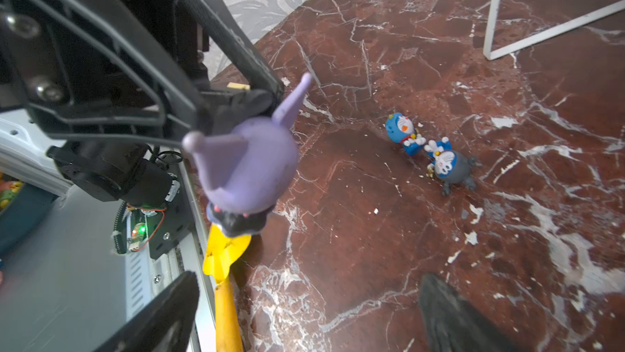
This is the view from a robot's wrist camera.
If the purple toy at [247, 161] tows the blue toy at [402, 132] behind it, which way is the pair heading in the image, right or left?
left
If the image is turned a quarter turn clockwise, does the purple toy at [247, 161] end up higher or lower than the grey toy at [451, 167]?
higher
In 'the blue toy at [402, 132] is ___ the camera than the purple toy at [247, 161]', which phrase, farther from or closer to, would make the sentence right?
farther from
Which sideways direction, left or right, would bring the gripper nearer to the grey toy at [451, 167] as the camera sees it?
right
